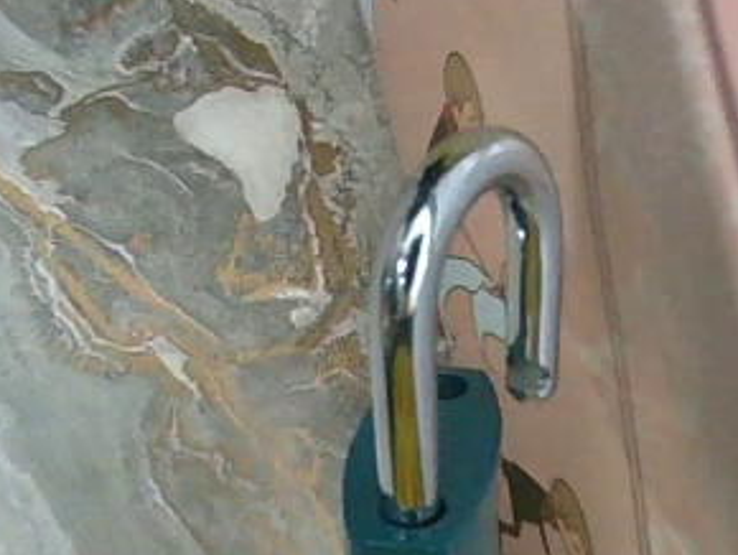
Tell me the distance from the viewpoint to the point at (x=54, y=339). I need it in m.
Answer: 0.151 m.
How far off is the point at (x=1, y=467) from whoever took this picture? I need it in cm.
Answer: 14.7 cm.
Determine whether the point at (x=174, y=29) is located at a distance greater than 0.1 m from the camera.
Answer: Yes.
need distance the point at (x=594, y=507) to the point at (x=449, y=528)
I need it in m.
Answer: 0.060 m.
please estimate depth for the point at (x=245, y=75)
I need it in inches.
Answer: 6.5 in.
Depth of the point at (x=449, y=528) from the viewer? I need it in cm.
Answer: 7.0 cm.
